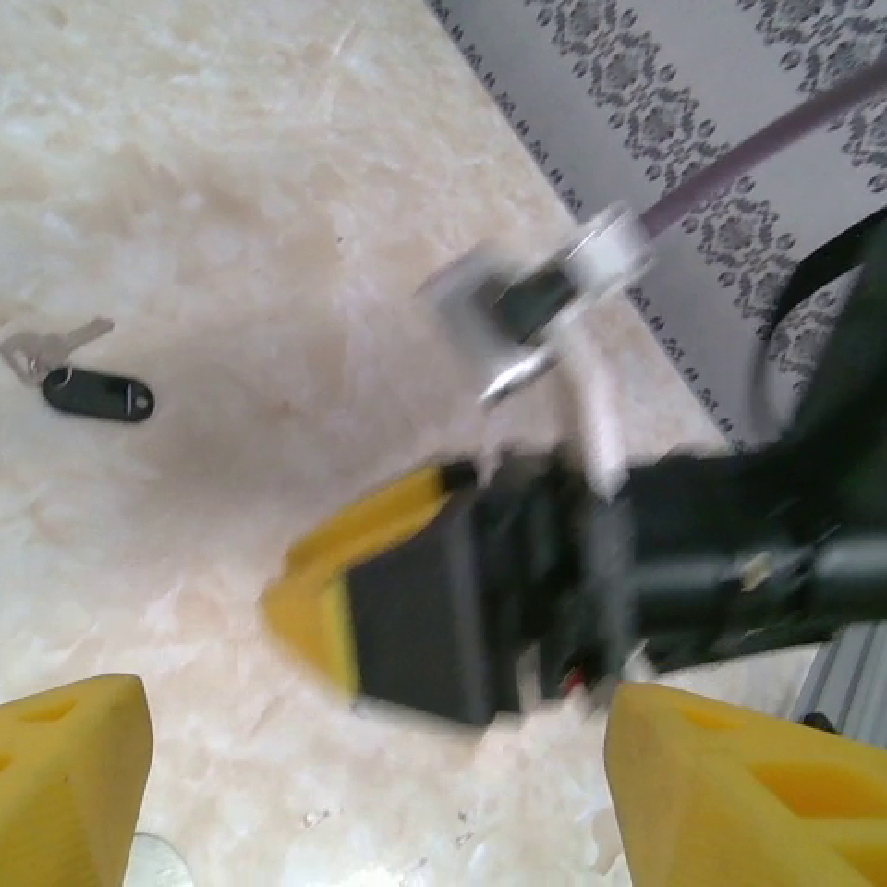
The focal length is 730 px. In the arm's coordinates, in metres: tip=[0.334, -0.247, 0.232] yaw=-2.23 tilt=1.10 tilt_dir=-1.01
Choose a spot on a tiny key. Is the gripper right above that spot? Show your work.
Tiny key: pixel (95, 390)
Going straight down, the gripper lands at: (31, 814)
Offset right in the image: about -0.014 m (measured parallel to the ground, though from here the point appears right of the landing spot)
Offset up in the image: about 0.168 m
Image right, in the arm's axes = (cos(yaw), sin(yaw)) = (cos(-2.23), sin(-2.23)) = (-0.612, -0.790)
Image up, in the arm's axes = (-sin(yaw), cos(yaw)) = (0.790, -0.612)
Move = offset right * image right + offset up * image up = -0.014 * (-0.612, -0.790) + 0.168 * (0.790, -0.612) = (0.141, -0.092) m
New position = tip + move = (0.334, -0.247) + (0.141, -0.092) = (0.475, -0.339) m
Length of the move = sqrt(0.141^2 + (-0.092)^2) = 0.168 m
Lined up (within 0.02 m)? 0.168 >= 0.02, so no
